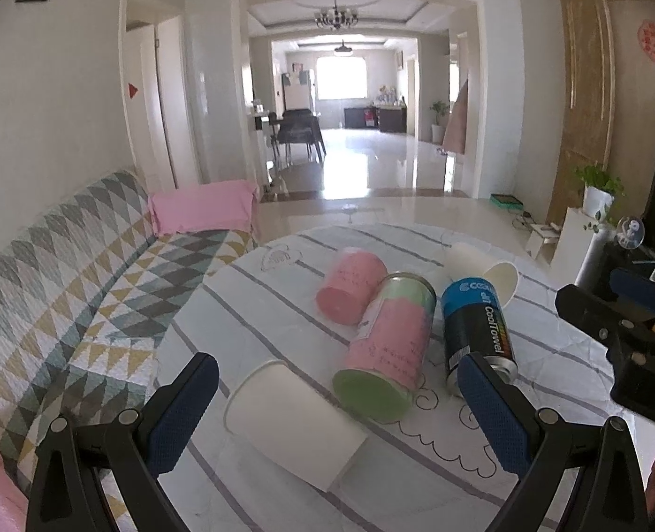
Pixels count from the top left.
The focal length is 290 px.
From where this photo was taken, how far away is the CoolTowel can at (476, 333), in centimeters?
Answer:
It's about 20.6 cm away.
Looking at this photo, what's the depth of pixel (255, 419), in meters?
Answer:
Close to 0.160 m.
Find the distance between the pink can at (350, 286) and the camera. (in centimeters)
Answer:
28.7 cm or so.
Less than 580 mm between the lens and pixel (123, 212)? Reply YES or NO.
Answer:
NO.
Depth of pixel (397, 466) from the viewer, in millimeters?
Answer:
About 172 mm from the camera.
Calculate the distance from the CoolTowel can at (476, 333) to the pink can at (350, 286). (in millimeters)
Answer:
roughly 131 mm
